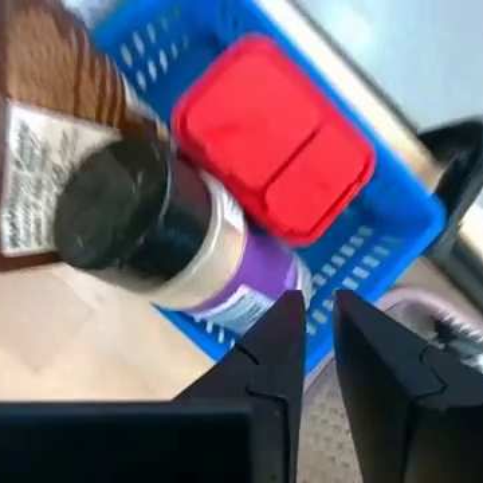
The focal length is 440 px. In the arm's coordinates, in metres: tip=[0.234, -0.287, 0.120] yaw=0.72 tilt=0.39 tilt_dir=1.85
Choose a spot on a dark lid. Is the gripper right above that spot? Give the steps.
Dark lid: pixel (149, 220)
Going straight down, the gripper lands at: (266, 270)
Error right in the image ≈ -0.045 m
Error up in the image ≈ 0.023 m
Image right, in the arm's axes = (cos(yaw), sin(yaw)) = (cos(0.72), sin(0.72)) = (0.752, 0.659)
Image up, in the arm's axes = (-sin(yaw), cos(yaw)) = (-0.659, 0.752)
Move = error right × image right + error up × image up = -0.045 × (0.752, 0.659) + 0.023 × (-0.659, 0.752) = (-0.049, -0.012) m
Goal = tip + move = (0.234, -0.287) + (-0.049, -0.012) = (0.185, -0.299) m
Length of the move = √((-0.049)² + (-0.012)²) = 0.050 m
Lined up (within 0.02 m)? 0.050 ≥ 0.02, so no
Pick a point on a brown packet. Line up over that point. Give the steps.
Brown packet: pixel (28, 128)
Going straight down, the gripper lands at: (266, 270)
Error right in the image ≈ -0.073 m
Error up in the image ≈ 0.046 m
Image right, in the arm's axes = (cos(yaw), sin(yaw)) = (cos(0.72), sin(0.72)) = (0.752, 0.659)
Image up, in the arm's axes = (-sin(yaw), cos(yaw)) = (-0.659, 0.752)
Move = error right × image right + error up × image up = -0.073 × (0.752, 0.659) + 0.046 × (-0.659, 0.752) = (-0.085, -0.014) m
Goal = tip + move = (0.234, -0.287) + (-0.085, -0.014) = (0.149, -0.301) m
Length of the move = √((-0.085)² + (-0.014)²) = 0.086 m
Lined up to begin with (within 0.02 m)? 0.086 ≥ 0.02, so no
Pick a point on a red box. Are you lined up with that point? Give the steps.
Red box: pixel (271, 141)
Going straight down, the gripper lands at: (266, 270)
Error right in the image ≈ -0.009 m
Error up in the image ≈ 0.050 m
Image right, in the arm's axes = (cos(yaw), sin(yaw)) = (cos(0.72), sin(0.72)) = (0.752, 0.659)
Image up, in the arm's axes = (-sin(yaw), cos(yaw)) = (-0.659, 0.752)
Move = error right × image right + error up × image up = -0.009 × (0.752, 0.659) + 0.050 × (-0.659, 0.752) = (-0.040, 0.032) m
Goal = tip + move = (0.234, -0.287) + (-0.040, 0.032) = (0.194, -0.255) m
Length of the move = √((-0.040)² + 0.032²) = 0.051 m
Lined up (within 0.02 m)? 0.051 ≥ 0.02, so no
